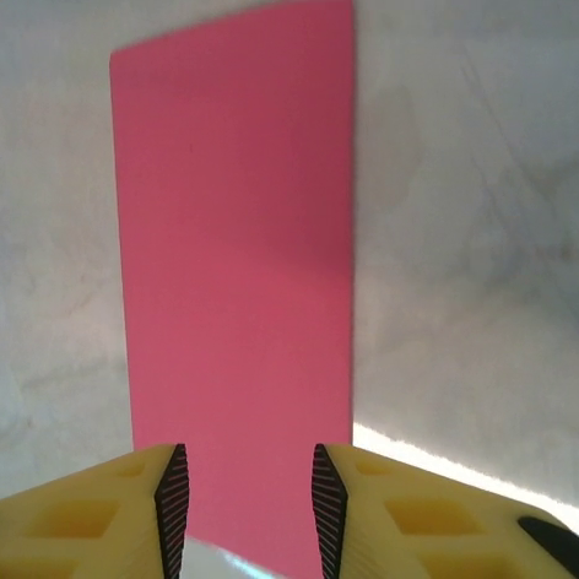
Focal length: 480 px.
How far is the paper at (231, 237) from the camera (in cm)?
17.2
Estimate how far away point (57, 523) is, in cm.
6.9
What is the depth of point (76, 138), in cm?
19.6
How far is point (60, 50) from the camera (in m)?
0.194
